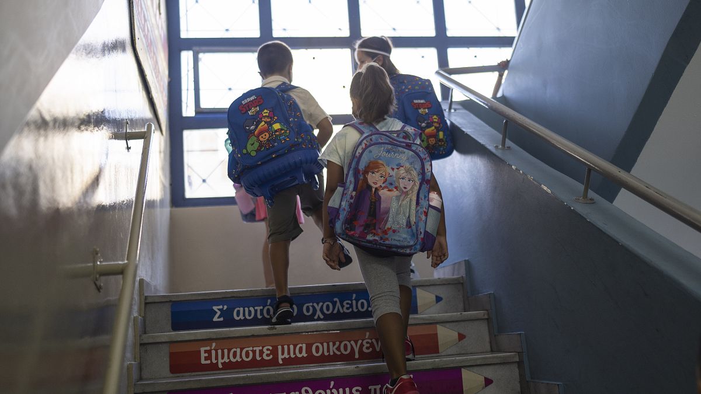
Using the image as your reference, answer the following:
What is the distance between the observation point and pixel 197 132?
5879 mm

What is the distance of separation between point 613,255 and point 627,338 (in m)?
0.28

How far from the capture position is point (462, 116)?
4.03m

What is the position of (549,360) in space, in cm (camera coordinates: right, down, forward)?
(80, 66, 271)

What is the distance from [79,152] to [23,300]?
0.70 m

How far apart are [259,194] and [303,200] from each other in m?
0.27

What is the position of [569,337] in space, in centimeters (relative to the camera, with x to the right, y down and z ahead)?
(83, 53, 258)

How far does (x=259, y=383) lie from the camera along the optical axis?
267cm

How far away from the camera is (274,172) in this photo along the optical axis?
2.99m

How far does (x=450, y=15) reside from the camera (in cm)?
657

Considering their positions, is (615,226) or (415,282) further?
(415,282)

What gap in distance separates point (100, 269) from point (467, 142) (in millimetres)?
2238

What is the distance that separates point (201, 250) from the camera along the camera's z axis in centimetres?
527

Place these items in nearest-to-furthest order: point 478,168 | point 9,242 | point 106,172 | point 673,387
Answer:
point 9,242
point 673,387
point 106,172
point 478,168

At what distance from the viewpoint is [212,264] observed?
5.24 meters

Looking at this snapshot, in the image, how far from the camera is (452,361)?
2783mm

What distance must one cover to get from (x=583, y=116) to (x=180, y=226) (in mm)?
3253

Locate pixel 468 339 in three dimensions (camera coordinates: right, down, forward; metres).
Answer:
(0.55, 0.66, 3.14)

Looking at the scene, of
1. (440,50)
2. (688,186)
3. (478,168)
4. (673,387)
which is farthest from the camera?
(440,50)

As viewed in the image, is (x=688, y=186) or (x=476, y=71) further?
(x=476, y=71)

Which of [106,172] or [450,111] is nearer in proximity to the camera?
[106,172]

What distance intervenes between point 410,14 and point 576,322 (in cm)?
456

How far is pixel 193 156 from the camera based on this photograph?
5.83 metres
